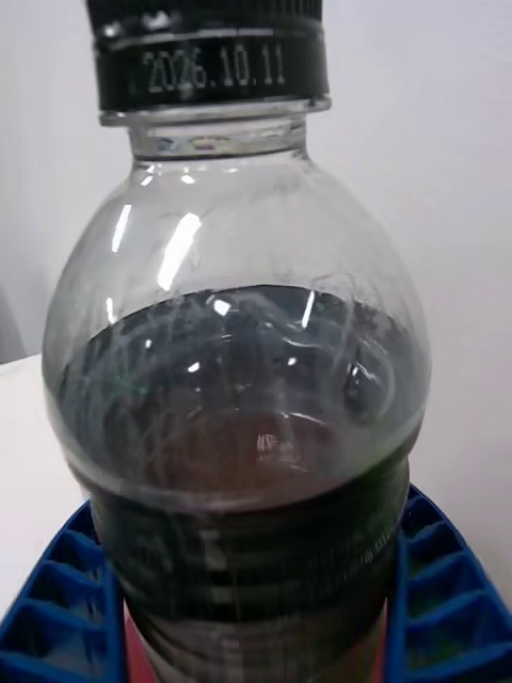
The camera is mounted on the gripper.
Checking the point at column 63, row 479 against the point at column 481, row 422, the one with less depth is the point at column 481, row 422.
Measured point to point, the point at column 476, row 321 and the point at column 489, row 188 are 0.069 metres apart.
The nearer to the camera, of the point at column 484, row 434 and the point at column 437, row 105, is the point at column 437, row 105.
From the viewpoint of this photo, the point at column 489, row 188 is 0.203 metres away.
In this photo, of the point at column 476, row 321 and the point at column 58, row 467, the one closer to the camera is the point at column 476, row 321.
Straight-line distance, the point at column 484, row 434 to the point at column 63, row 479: 0.521 metres.
